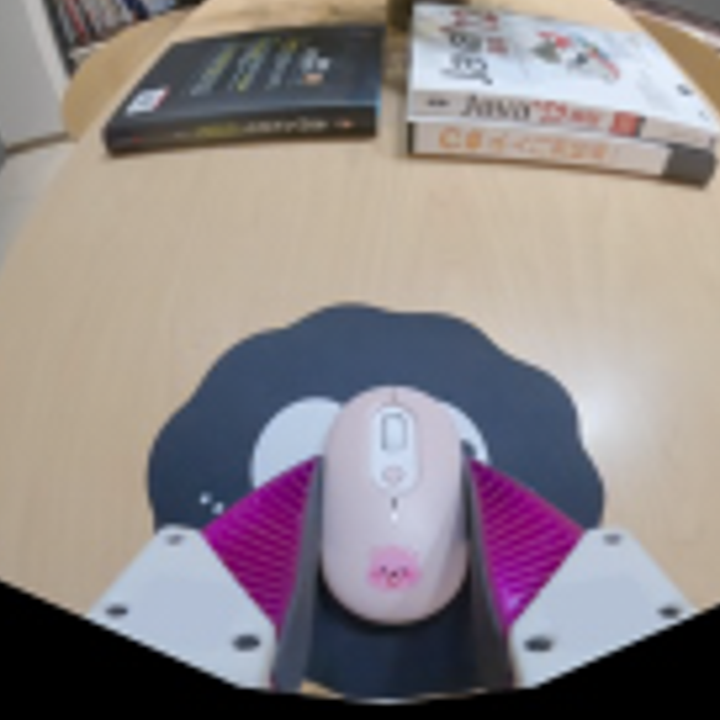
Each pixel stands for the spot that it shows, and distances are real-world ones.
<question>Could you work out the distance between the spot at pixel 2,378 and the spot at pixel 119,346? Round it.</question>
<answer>roughly 0.11 m</answer>
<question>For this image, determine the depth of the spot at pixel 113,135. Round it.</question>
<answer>It's roughly 0.33 m from the lens.</answer>
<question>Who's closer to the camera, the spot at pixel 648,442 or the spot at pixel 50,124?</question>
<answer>The spot at pixel 648,442, it seems.</answer>
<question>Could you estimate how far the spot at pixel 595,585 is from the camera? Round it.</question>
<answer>That's 0.08 m.</answer>
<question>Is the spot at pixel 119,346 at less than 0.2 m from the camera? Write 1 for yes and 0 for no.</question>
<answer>0</answer>
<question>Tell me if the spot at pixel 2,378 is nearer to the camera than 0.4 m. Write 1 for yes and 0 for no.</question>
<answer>1</answer>
